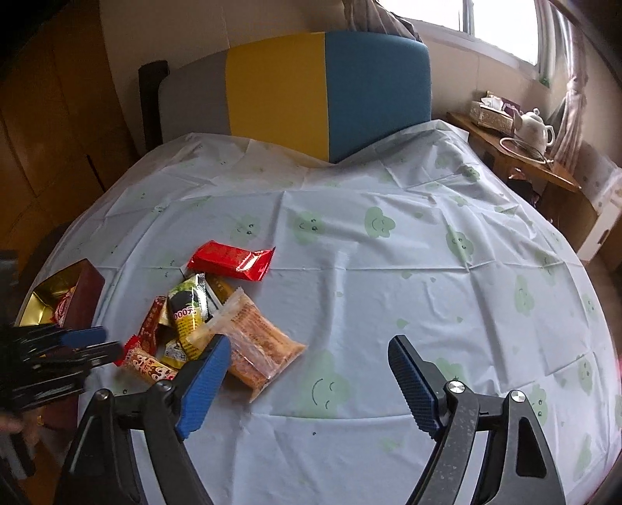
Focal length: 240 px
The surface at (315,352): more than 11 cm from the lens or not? Yes
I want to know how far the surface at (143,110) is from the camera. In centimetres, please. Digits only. 76.1
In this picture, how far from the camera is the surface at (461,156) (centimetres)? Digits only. 50.2
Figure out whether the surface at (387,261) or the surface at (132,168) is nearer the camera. surface at (387,261)
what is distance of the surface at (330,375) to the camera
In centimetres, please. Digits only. 20.5
